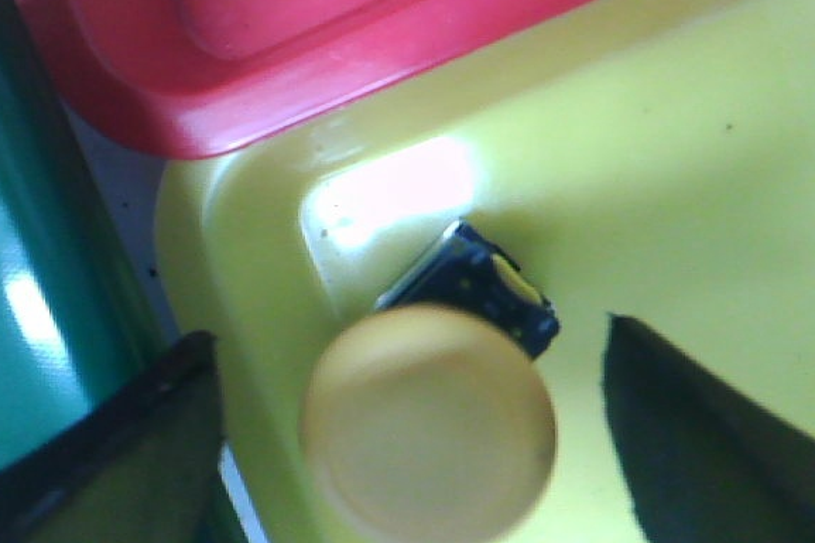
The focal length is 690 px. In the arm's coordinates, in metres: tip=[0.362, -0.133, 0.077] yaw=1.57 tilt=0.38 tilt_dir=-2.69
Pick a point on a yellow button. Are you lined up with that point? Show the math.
Yellow button: pixel (432, 417)
Spot straight below the gripper: (418, 377)
Offset right in the image: about 0.005 m
Offset up in the image: about -0.001 m
Image right, in the arm's axes = (cos(yaw), sin(yaw)) = (cos(1.57), sin(1.57)) = (0.001, 1.000)
Image up, in the arm's axes = (-sin(yaw), cos(yaw)) = (-1.000, 0.001)
Move = offset right * image right + offset up * image up = 0.005 * (0.001, 1.000) + (-0.001) * (-1.000, 0.001) = (0.001, 0.005) m
Target = tip + move = (0.362, -0.133) + (0.001, 0.005) = (0.363, -0.128) m
Distance to move = sqrt(0.001^2 + 0.005^2) = 0.005 m
Lined up (within 0.02 m)? 0.005 < 0.02, so yes
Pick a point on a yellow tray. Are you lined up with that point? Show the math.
Yellow tray: pixel (691, 149)
Spot straight below the gripper: (418, 377)
Offset right in the image: about 0.057 m
Offset up in the image: about 0.039 m
Image right, in the arm's axes = (cos(yaw), sin(yaw)) = (cos(1.57), sin(1.57)) = (0.001, 1.000)
Image up, in the arm's axes = (-sin(yaw), cos(yaw)) = (-1.000, 0.001)
Move = offset right * image right + offset up * image up = 0.057 * (0.001, 1.000) + 0.039 * (-1.000, 0.001) = (-0.039, 0.057) m
Target = tip + move = (0.362, -0.133) + (-0.039, 0.057) = (0.323, -0.076) m
Distance to move = sqrt((-0.039)^2 + 0.057^2) = 0.069 m
Lined up (within 0.02 m)? 0.069 >= 0.02, so no
